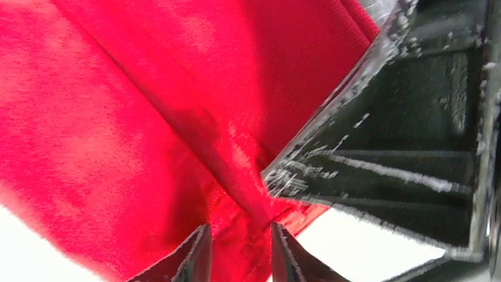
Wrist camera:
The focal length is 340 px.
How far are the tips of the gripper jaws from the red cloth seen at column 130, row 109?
7.0 cm
